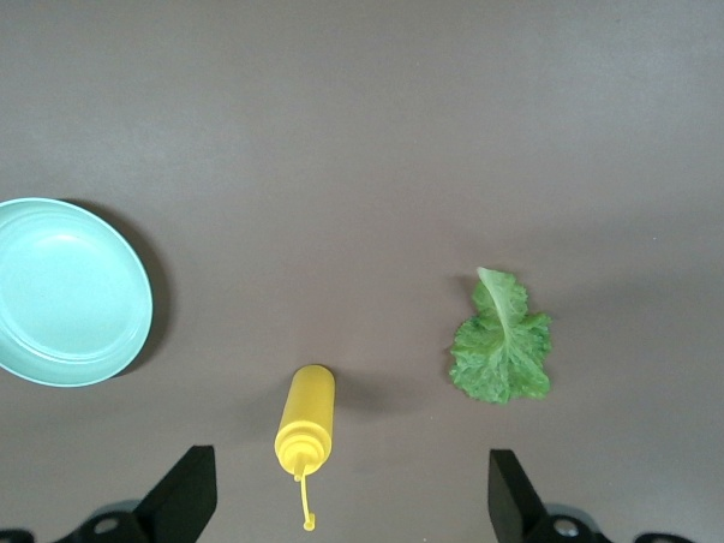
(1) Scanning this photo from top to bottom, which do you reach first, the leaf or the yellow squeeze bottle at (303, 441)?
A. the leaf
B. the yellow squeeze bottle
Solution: A
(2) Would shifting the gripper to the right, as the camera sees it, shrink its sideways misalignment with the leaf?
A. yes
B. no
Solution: A
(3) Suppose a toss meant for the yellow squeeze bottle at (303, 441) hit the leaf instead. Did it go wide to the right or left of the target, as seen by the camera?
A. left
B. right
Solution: B
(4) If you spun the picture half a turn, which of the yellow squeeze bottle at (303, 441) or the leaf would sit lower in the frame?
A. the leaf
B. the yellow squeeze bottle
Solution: A
